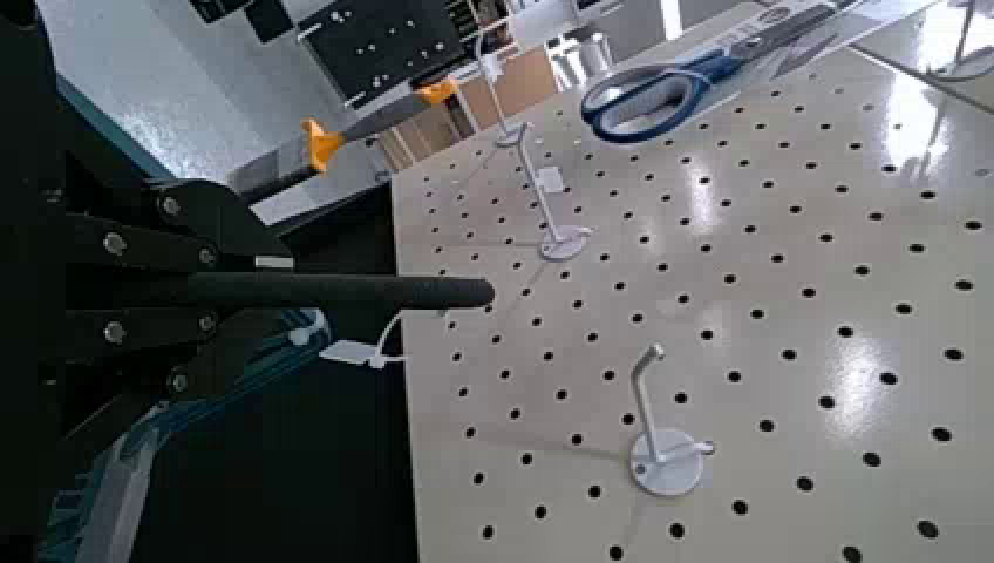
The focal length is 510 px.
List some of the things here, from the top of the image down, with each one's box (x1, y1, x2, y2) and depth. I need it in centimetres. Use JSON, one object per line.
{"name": "blue handled scissors", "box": [581, 0, 858, 143], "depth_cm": 28.9}
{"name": "black perforated panel", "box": [300, 0, 462, 108], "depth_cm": 423.7}
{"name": "white tag", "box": [481, 54, 504, 82], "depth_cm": 44.6}
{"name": "orange and black tool", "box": [230, 80, 457, 204], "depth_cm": 45.1}
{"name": "white metal hook", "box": [516, 122, 593, 260], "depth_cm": 36.5}
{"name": "white tag", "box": [539, 167, 565, 195], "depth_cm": 42.3}
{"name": "white metal hook", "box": [631, 345, 715, 497], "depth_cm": 24.1}

